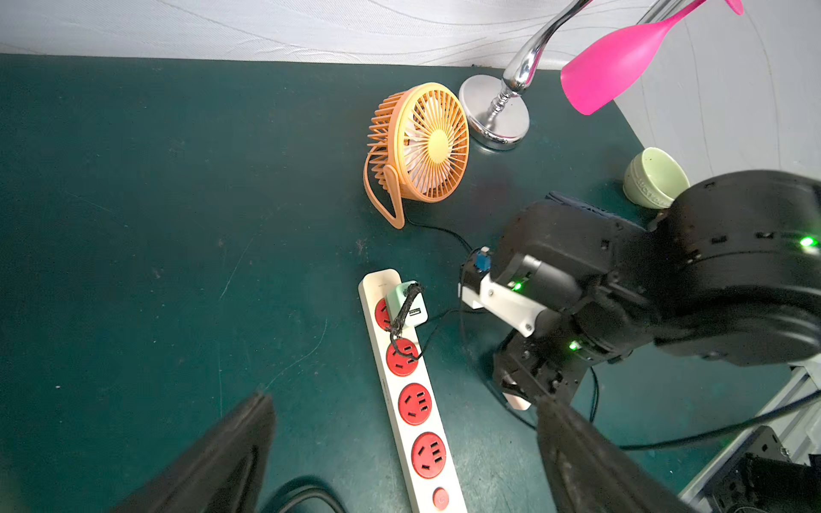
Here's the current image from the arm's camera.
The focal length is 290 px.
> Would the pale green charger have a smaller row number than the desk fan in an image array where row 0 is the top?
no
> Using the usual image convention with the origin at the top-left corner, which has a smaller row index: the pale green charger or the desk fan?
the desk fan
